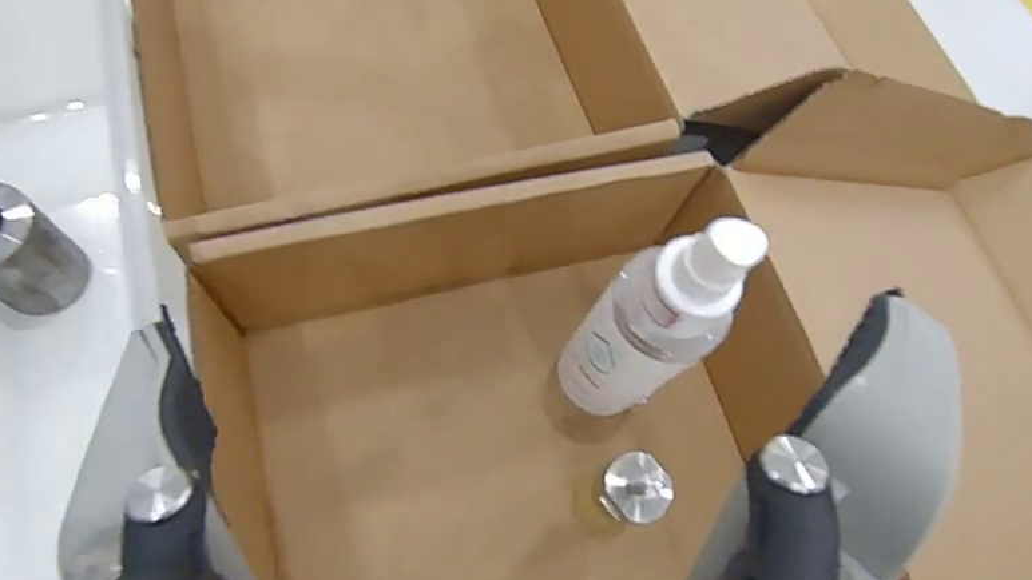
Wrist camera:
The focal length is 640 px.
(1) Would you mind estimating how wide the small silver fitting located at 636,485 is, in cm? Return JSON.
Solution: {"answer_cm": 2.7}
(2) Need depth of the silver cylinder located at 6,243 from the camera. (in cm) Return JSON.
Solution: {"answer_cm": 23.9}
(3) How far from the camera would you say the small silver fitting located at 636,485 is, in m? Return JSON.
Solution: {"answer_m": 0.232}
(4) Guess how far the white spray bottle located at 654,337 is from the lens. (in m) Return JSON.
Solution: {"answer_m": 0.201}
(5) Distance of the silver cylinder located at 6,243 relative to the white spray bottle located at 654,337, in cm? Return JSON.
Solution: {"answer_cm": 24.2}
